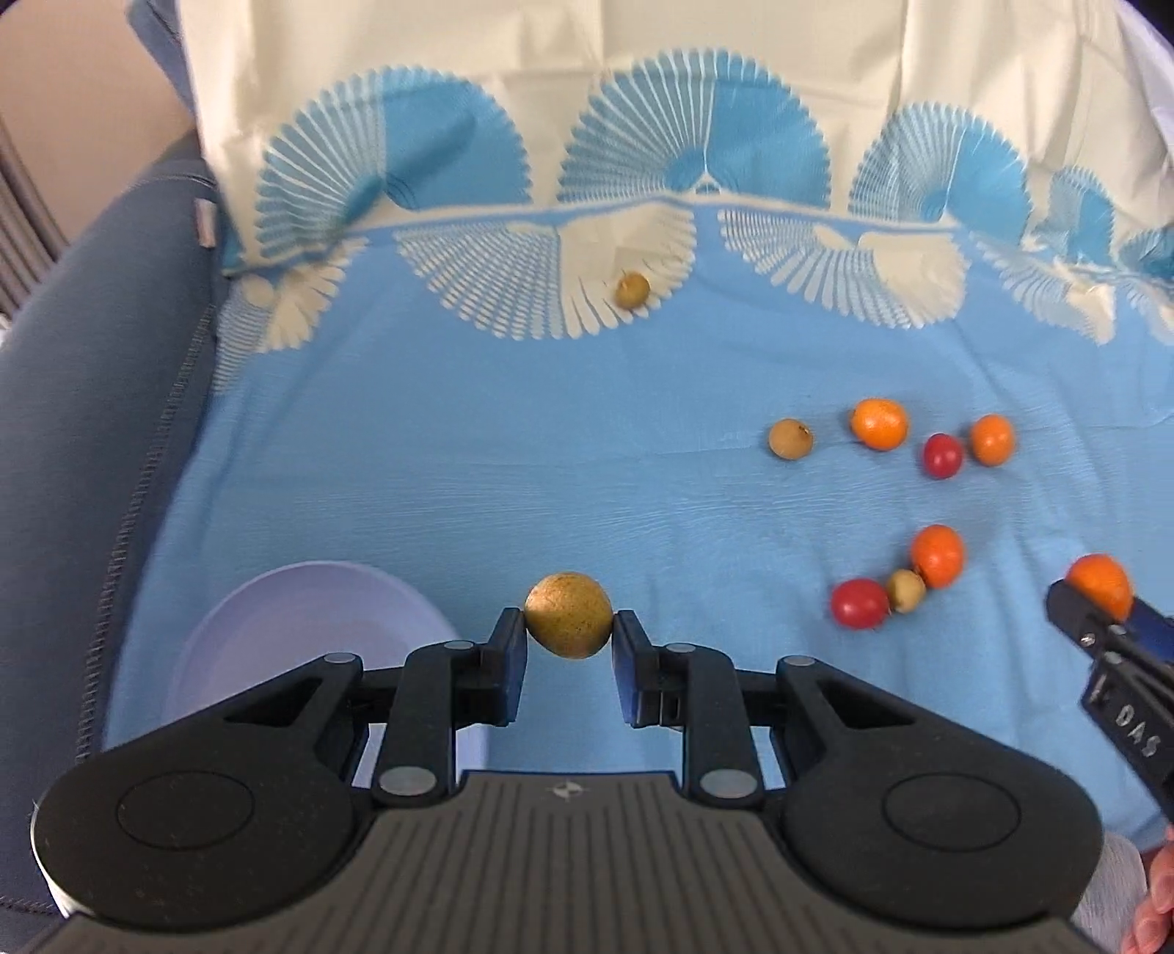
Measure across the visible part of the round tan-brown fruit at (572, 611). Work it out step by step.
True span ≈ 2.1 cm
Edges: (540, 644), (599, 585)
Span in the image = sqrt((599 - 540)^2 + (644 - 585)^2) = 83 px
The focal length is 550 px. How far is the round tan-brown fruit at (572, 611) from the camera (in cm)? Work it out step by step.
Depth = focal length * true span / span in the image = 550 * 2.1 / 83 = 13.9 cm
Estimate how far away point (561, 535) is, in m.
0.31
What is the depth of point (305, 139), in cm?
35.4
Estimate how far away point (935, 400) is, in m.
0.34
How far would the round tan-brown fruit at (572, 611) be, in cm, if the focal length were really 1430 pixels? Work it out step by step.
Depth = focal length * true span / span in the image = 1430 * 2.1 / 83 = 36.2 cm
